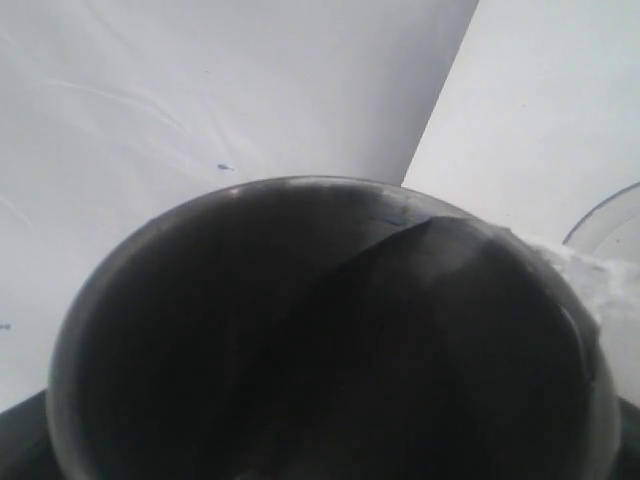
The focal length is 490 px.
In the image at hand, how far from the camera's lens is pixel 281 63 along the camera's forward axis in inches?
18.75

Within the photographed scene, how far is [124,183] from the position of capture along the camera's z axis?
1.377 feet

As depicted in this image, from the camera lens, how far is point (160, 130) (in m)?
0.429

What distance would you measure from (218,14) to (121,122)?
5.10 inches

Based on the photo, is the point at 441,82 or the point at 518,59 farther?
the point at 441,82

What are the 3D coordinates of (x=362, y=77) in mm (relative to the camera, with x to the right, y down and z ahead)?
(46, -151, 526)

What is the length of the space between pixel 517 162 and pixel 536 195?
4.1 cm

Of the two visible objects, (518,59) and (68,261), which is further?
(518,59)

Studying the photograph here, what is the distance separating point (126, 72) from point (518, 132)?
13.16 inches

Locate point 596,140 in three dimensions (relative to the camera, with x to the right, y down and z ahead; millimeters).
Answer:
(205, -58, 367)

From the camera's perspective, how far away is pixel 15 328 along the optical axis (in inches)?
15.45

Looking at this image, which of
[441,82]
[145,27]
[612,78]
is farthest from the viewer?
[441,82]

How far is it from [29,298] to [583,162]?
1.439 feet

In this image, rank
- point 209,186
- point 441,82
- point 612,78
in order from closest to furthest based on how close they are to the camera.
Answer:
point 612,78
point 209,186
point 441,82

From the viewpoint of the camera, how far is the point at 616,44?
38.6cm

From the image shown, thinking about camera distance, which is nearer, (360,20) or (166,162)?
(166,162)

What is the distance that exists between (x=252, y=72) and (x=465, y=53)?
0.230m

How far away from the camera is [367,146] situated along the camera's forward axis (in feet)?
1.772

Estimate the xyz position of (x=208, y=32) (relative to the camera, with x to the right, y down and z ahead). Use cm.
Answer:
(-9.8, -16.5, 43.9)

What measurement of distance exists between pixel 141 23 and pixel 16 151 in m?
0.142

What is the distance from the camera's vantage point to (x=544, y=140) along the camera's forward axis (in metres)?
0.402

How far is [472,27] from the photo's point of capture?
53.5 centimetres

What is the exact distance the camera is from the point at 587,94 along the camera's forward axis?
389 mm
